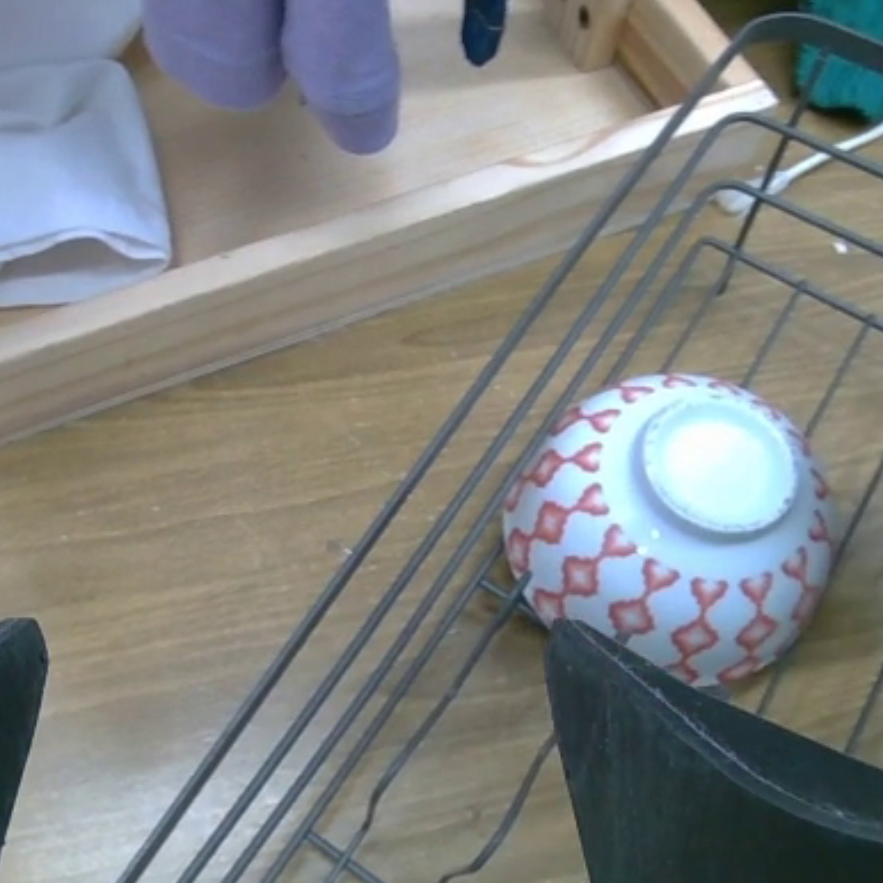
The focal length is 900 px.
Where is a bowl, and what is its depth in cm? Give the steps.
Position in the image: (669, 520)
Edges: (534, 460), (826, 580)
Span in the image = √((826 − 534)² + (580 − 460)²) = 316 px
Physical span ≈ 10.2 cm
Distance = focal length × physical span ÷ span in the image = 900 × 10.2 ÷ 316 = 29.1 cm
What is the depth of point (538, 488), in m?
0.310
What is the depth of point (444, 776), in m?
0.322
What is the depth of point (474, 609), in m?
0.347
